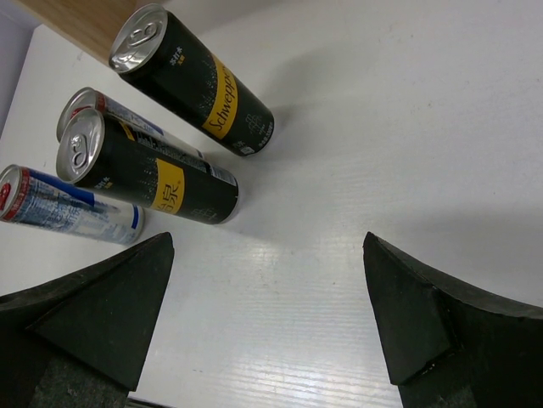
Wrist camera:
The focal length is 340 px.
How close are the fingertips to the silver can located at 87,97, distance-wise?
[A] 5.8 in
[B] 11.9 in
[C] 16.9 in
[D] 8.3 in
D
